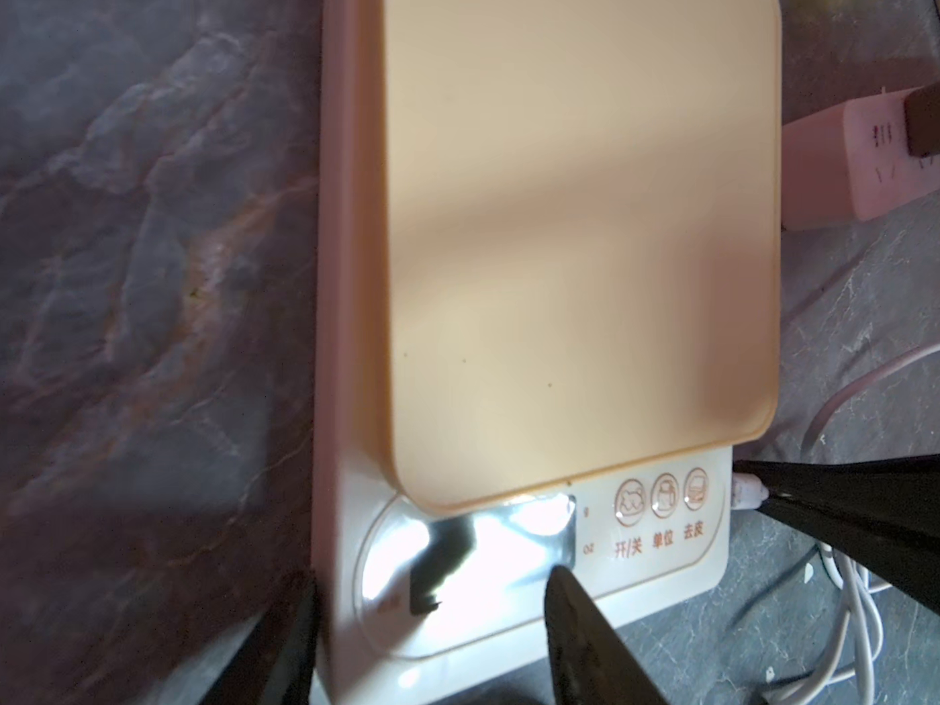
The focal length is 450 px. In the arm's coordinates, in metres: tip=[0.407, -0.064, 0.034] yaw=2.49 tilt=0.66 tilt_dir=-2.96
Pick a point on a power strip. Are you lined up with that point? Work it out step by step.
Power strip: at (881, 144)
Where the gripper would land if lowered straight down: (426, 584)
Error right in the picture: about 0.202 m
Error up in the picture: about 0.121 m
Picture right, in the arm's axes = (cos(yaw), sin(yaw)) = (cos(2.49), sin(2.49)) = (-0.795, 0.606)
Picture up, in the arm's axes = (-sin(yaw), cos(yaw)) = (-0.606, -0.795)
Move = error right * picture right + error up * picture up = 0.202 * (-0.795, 0.606) + 0.121 * (-0.606, -0.795) = (-0.234, 0.026) m
New position = tip + move = (0.407, -0.064) + (-0.234, 0.026) = (0.173, -0.038) m
Length of the move = sqrt((-0.234)^2 + 0.026^2) = 0.235 m
Lined up (within 0.02 m)? 0.235 >= 0.02, so no
